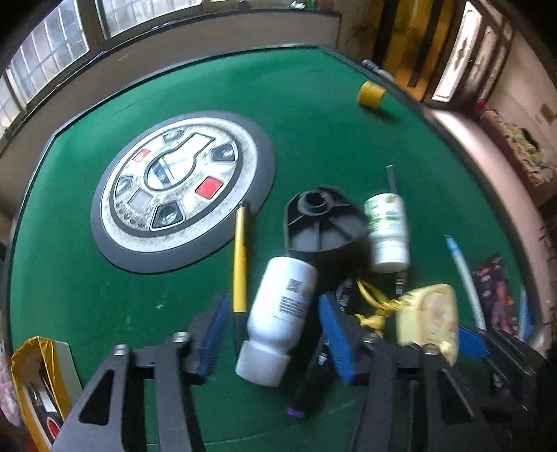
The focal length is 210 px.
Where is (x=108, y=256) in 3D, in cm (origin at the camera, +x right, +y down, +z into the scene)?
(-16.4, 1.7, 16.5)

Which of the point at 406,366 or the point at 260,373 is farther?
the point at 260,373

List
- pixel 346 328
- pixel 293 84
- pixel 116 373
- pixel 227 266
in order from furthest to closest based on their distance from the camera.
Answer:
pixel 293 84
pixel 227 266
pixel 346 328
pixel 116 373

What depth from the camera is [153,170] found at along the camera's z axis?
20.7 centimetres

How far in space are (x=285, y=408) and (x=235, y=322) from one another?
77 millimetres

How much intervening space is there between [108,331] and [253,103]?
0.324 metres

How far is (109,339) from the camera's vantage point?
0.133m

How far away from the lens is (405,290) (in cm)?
14.8

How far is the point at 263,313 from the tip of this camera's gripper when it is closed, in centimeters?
1.4

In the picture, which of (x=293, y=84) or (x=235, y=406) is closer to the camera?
(x=235, y=406)

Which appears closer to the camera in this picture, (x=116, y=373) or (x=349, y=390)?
(x=116, y=373)

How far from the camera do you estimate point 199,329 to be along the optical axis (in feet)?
0.277

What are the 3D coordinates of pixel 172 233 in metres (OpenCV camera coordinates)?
(-0.090, -0.005, 0.175)

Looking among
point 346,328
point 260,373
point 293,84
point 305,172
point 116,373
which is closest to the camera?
point 116,373

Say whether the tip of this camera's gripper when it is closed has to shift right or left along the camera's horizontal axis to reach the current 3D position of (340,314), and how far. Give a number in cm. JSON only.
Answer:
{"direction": "right", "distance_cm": 3.2}

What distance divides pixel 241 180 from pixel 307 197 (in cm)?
8.1

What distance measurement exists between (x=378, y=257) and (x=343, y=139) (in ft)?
0.521

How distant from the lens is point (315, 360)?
0.125 meters

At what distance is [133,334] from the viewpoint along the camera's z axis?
13.8cm

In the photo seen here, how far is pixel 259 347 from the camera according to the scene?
115 millimetres

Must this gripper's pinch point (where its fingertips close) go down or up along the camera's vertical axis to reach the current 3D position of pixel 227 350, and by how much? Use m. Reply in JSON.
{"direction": "down", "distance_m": 0.047}

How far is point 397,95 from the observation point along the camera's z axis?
28.8cm

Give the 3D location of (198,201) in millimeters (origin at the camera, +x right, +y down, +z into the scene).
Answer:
(-71, -34, 188)

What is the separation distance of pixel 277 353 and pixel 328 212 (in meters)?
0.094

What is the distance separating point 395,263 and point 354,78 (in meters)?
0.391

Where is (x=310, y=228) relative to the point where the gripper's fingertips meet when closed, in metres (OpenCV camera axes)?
(0.023, -0.041, 0.007)

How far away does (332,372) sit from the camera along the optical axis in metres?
0.127
